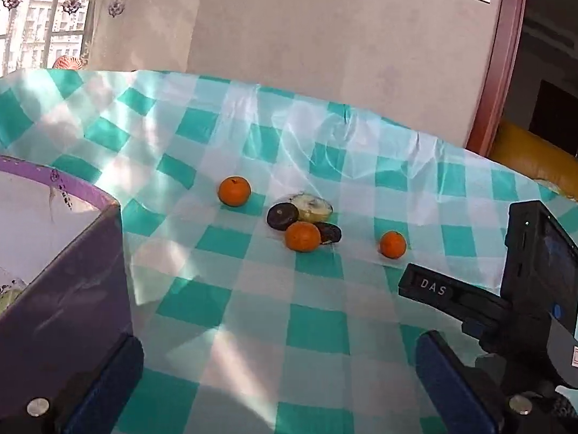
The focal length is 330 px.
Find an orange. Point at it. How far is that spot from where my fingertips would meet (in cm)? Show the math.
Where the fingertips would meet: at (279, 329), depth ≈ 13.1 cm
Orange: at (235, 188), depth ≈ 46.2 cm
Ahead = object depth − fingertip depth = 46.2 − 13.1 = 33.1 cm
Right of the fingertips ≈ -6.4 cm
Down from the fingertips ≈ -11.1 cm
Distance = √(ahead² + right² + down²) = √(33.1² + (-6.4)² + (-11.1)²) = 35.5 cm
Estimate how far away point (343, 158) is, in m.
0.527
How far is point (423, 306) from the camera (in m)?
0.353
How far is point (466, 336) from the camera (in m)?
0.315
